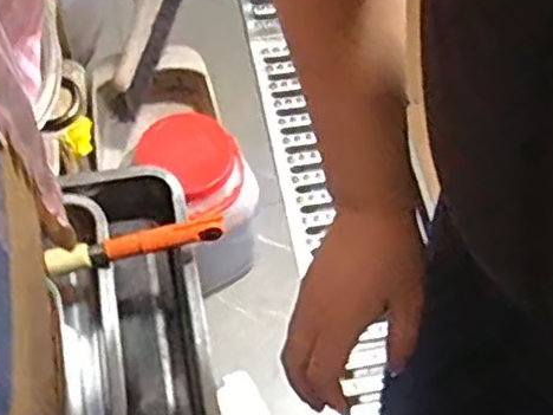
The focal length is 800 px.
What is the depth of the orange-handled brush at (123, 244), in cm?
76.4
